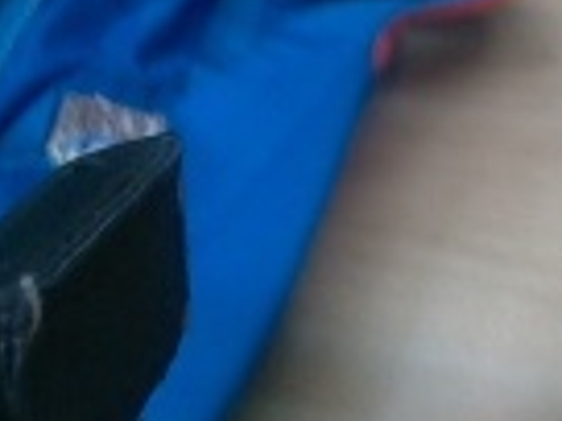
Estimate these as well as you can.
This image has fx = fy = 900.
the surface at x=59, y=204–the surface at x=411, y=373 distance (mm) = 116
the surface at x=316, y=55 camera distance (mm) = 218
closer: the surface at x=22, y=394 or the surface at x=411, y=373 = surface at x=22, y=394
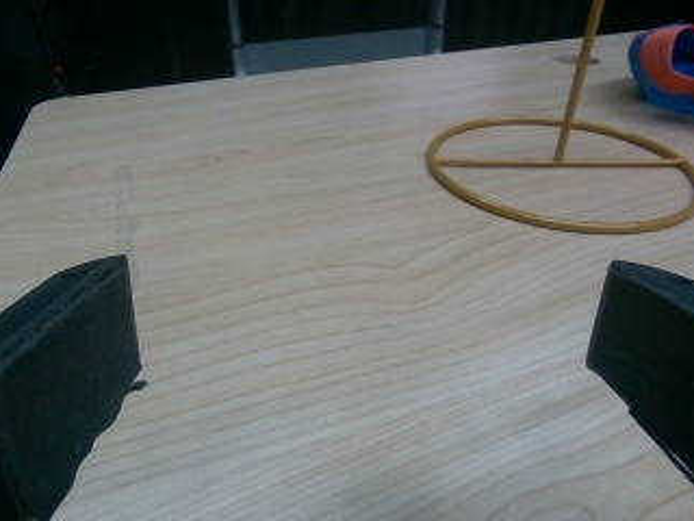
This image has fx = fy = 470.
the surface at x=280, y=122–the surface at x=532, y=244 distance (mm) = 227
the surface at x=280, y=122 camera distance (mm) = 379
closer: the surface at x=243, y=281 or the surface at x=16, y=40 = surface at x=243, y=281
